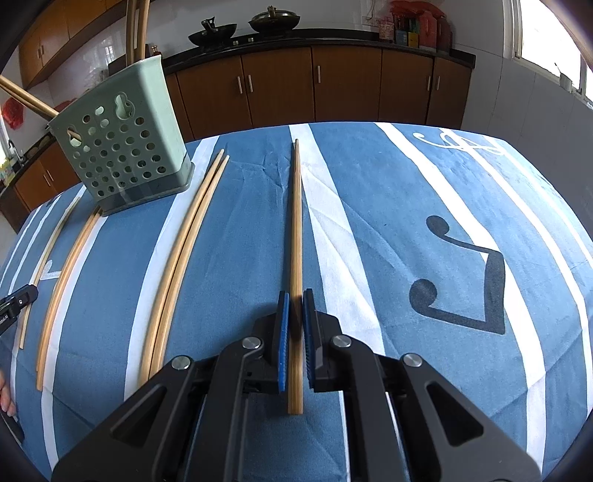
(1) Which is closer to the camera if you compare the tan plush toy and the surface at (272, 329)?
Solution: The camera can't see the tan plush toy from here.
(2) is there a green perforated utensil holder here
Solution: Yep
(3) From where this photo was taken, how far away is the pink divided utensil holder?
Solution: I don't see the pink divided utensil holder anywhere in the frame.
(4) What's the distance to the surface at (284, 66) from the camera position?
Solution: ~96.3 centimetres
